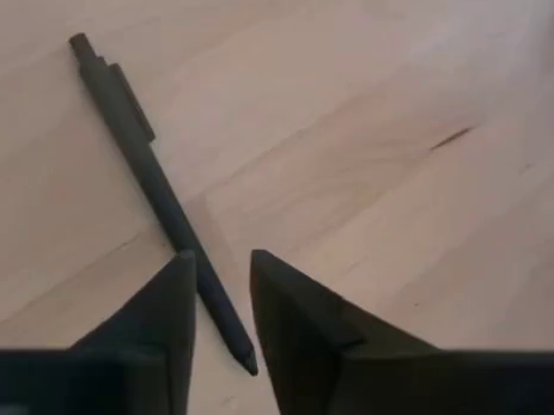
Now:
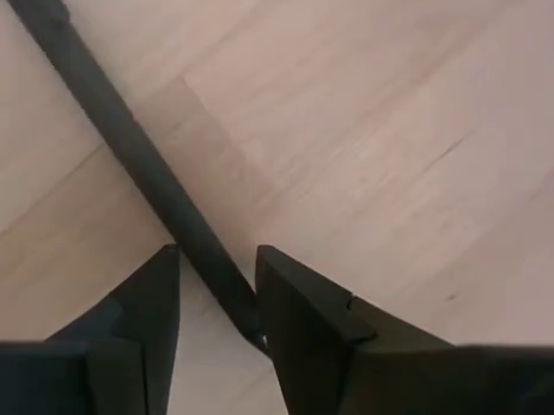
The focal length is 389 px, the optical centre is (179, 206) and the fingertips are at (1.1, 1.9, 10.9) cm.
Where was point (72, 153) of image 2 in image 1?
[122, 234]
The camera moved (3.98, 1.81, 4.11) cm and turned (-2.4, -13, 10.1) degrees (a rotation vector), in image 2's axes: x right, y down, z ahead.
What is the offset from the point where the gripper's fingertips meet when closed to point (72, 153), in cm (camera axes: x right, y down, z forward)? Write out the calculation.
In image 1: (122, 234)
Lens distortion: small
With the camera's turn undone = (122, 234) rotated by (2.4, 13, -10.1) degrees = (215, 219)
Disparity in x = 215 − 72 = 143 px
Pixels from centre = 215 − 179 = 36 px
Depth = (focal length × move right − pixels from centre × move ahead) ÷ disparity = (389 × 3.98 − 36 × 4.11) ÷ 143 = (1548.22 − 147.96) ÷ 143 = 1400.26 ÷ 143 = 9.8 cm
Right of the camera = (x − centre x) × depth ÷ focal length = (72 − 179) × 9.8 ÷ 389 = -2.7 cm
Down from the camera = (y − centre y) × depth ÷ focal length = (153 − 206) × 9.8 ÷ 389 = -1.3 cm
From the fingertips = (right, down, depth) − fingertips = (-2.7, -1.3, 9.8) − (1.1, 1.9, 10.9) = (-3.8, -3.2, -1.1) cm
Between the fingers? no
